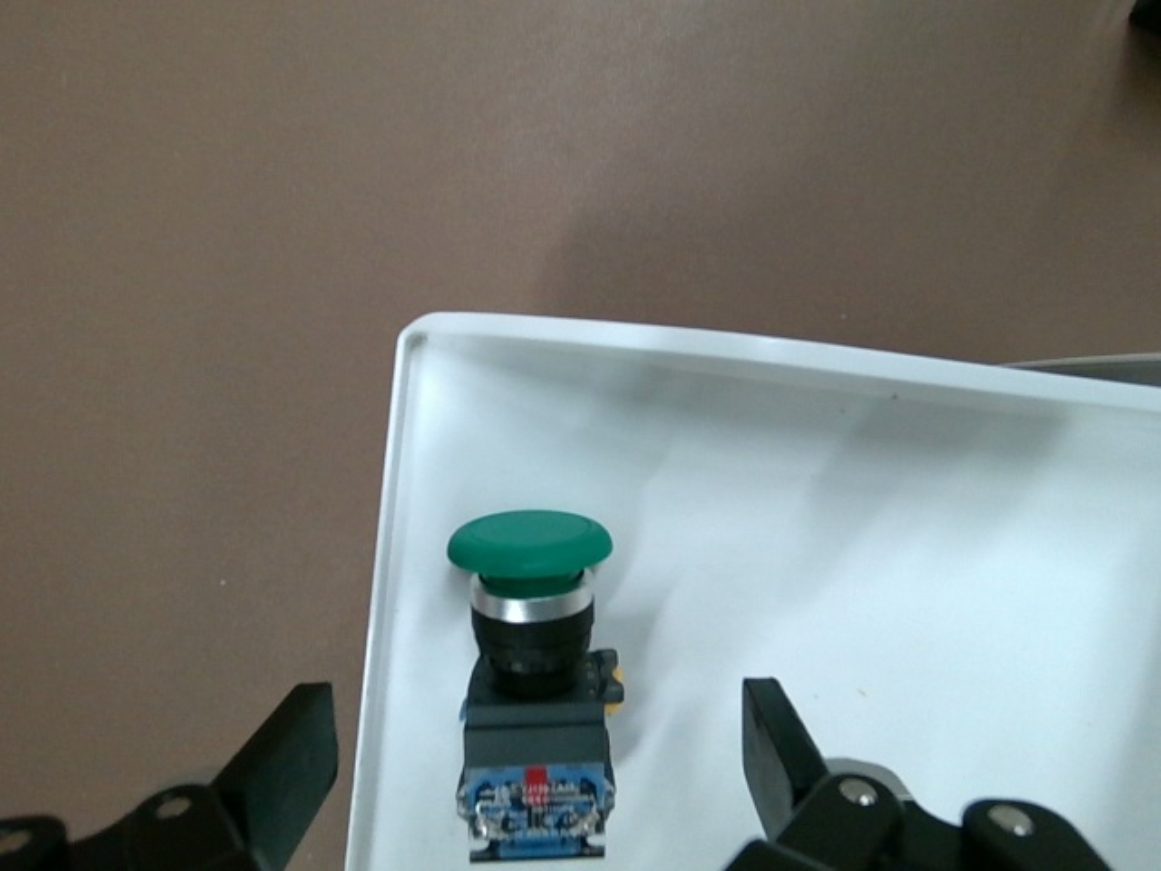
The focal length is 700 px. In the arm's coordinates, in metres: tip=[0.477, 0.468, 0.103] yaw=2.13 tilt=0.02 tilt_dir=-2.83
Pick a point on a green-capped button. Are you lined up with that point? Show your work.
Green-capped button: at (530, 679)
Spot straight below the gripper: (538, 694)
Offset right in the picture: about -0.002 m
Offset up in the picture: about 0.005 m
Picture right, in the arm's axes = (cos(yaw), sin(yaw)) = (cos(2.13), sin(2.13)) = (-0.531, 0.848)
Picture up, in the arm's axes = (-sin(yaw), cos(yaw)) = (-0.848, -0.531)
Move = offset right * picture right + offset up * picture up = -0.002 * (-0.531, 0.848) + 0.005 * (-0.848, -0.531) = (-0.003, -0.004) m
Target = tip + move = (0.477, 0.468) + (-0.003, -0.004) = (0.474, 0.464) m
Distance to move = sqrt((-0.003)^2 + (-0.004)^2) = 0.005 m
Lined up (within 0.02 m)? 0.005 < 0.02, so yes
